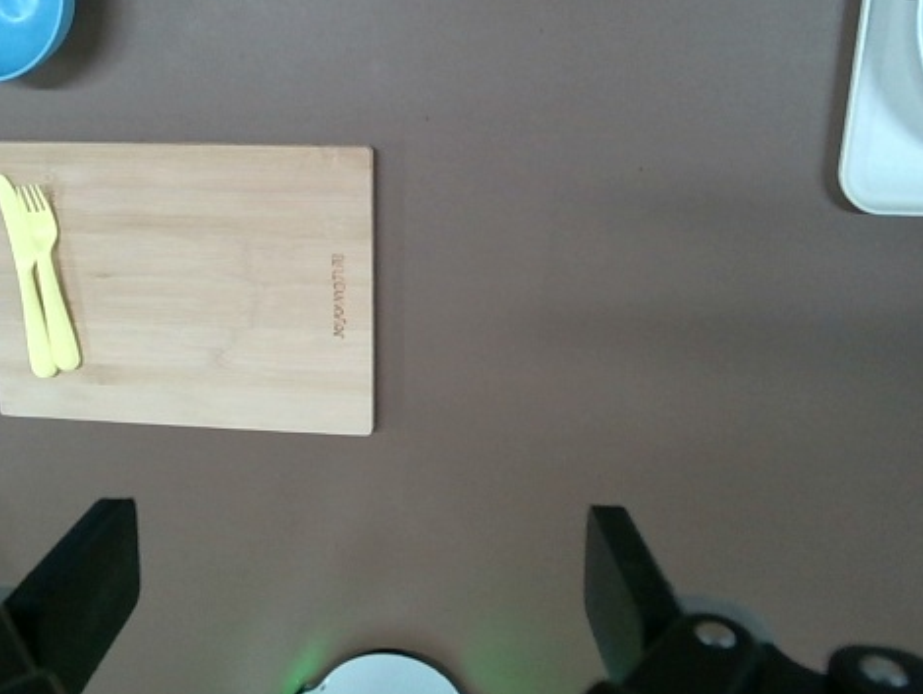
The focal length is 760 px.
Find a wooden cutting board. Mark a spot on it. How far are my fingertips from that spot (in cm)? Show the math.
Where the fingertips would meet: at (362, 548), depth ≈ 16.4 cm
Wooden cutting board: at (215, 266), depth ≈ 61.3 cm
Forward = object depth - fingertip depth = 61.3 - 16.4 = 44.9 cm
Right of the fingertips ≈ -14.7 cm
Down from the fingertips ≈ -5.7 cm
Total distance = √(forward² + right² + down²) = √(44.9² + (-14.7)² + (-5.7)²) = 47.6 cm
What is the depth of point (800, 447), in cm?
62.0
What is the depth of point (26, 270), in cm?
61.8
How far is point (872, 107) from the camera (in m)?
0.554
